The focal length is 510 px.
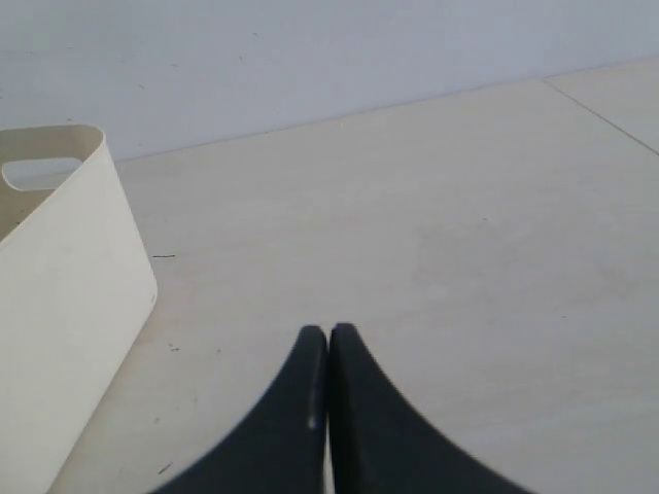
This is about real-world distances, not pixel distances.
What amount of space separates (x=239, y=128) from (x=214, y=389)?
0.397 meters

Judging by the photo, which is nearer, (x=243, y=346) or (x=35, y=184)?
(x=243, y=346)

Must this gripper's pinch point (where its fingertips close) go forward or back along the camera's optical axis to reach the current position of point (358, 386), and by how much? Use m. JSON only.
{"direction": "back", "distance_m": 0.033}

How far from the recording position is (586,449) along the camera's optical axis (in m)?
0.265

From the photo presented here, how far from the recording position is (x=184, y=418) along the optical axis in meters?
0.310

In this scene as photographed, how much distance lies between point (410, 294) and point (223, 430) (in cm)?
16.1

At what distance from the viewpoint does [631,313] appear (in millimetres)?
335

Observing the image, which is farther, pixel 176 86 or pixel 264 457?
pixel 176 86

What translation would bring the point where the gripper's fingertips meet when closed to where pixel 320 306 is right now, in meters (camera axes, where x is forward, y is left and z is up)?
(0.260, 0.005, -0.029)

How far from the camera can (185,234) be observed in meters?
0.482

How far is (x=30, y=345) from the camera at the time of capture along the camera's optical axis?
25.9 cm

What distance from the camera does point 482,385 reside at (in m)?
0.306

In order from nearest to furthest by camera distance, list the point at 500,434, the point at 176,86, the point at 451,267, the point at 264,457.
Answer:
1. the point at 264,457
2. the point at 500,434
3. the point at 451,267
4. the point at 176,86

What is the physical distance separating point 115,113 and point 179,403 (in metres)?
0.408

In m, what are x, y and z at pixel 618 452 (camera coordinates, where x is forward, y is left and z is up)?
(0.262, -0.148, -0.116)

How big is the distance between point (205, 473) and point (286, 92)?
60.2 cm

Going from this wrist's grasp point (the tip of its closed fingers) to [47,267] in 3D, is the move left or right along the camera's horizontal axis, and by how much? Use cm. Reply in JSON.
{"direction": "left", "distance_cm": 14.7}

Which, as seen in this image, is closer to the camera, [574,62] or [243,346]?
[243,346]

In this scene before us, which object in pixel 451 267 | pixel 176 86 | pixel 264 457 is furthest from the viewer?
pixel 176 86

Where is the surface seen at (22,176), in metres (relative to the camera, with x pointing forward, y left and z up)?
(0.624, 0.372, 0.060)

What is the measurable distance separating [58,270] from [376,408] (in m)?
0.251

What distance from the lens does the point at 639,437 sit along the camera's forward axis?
26.6cm

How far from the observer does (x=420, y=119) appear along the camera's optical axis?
629 mm

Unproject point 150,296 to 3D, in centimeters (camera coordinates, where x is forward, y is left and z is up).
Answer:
(38.6, 13.4, -5.4)

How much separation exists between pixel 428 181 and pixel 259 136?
24.6 cm

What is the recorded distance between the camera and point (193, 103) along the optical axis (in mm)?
618

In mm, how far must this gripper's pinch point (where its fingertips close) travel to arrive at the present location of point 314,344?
18
